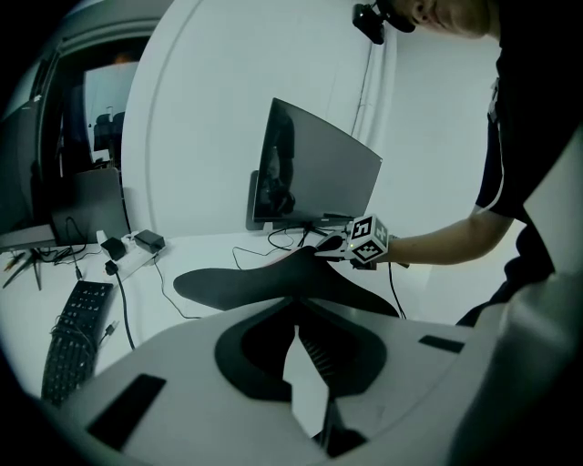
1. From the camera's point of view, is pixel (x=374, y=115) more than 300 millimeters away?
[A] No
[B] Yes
[B]
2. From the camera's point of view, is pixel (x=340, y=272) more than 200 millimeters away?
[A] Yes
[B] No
[A]
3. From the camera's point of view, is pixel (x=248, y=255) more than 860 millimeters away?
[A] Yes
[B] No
[B]
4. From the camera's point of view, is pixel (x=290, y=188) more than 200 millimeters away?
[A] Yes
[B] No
[A]
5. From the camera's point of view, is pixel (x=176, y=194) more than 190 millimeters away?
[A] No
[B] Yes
[B]
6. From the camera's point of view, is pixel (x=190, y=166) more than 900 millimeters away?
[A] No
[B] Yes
[A]
